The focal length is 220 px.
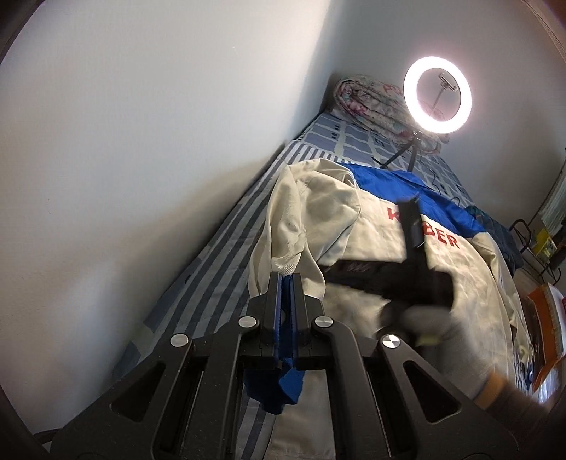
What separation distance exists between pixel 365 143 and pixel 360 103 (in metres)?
0.356

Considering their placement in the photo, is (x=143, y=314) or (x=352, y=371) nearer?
(x=352, y=371)

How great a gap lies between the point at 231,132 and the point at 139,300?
257 mm

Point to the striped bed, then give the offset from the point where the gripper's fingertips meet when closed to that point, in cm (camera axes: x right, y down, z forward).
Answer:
[219,254], offset (-9.1, 0.9, 16.7)

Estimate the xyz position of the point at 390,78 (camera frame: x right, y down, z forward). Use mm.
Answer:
(702, -969, 1080)

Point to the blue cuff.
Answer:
(283, 385)

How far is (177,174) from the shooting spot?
20.9 cm

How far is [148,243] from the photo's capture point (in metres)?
0.197

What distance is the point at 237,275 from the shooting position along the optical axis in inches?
11.12

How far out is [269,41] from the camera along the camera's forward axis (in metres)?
0.244

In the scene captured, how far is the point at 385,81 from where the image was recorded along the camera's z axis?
3.605ft

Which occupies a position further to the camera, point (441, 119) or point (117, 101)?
point (441, 119)

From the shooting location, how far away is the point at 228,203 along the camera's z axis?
1.290 feet

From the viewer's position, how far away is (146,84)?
111 mm

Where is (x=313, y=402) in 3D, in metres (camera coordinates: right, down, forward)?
(0.033, 0.197, 0.180)

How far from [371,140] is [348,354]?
113.2 cm

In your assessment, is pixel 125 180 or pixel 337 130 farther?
pixel 337 130

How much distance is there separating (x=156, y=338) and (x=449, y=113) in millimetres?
959

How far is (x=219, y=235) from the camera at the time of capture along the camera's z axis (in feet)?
1.077
